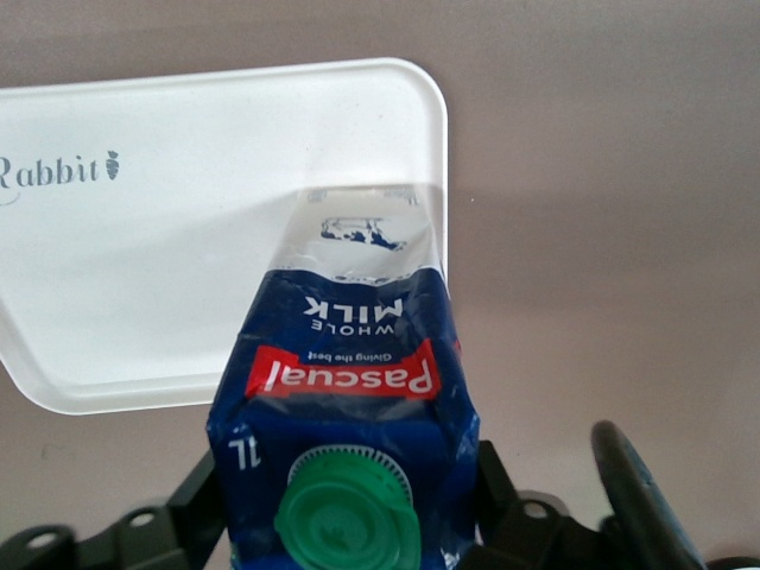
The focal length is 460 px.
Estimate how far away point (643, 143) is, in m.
0.278
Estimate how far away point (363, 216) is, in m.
0.230
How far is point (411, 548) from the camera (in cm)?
11.5
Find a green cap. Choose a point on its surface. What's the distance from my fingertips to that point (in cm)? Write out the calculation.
Where the fingertips would meet: pixel (352, 454), depth ≈ 16.4 cm
Green cap: pixel (347, 517), depth ≈ 11.2 cm
Forward = object depth - fingertip depth = 11.2 - 16.4 = -5.2 cm
Right of the fingertips ≈ 0.2 cm
Down from the fingertips ≈ -0.3 cm
Total distance = √(forward² + right² + down²) = √((-5.2)² + 0.2² + (-0.3)²) = 5.2 cm
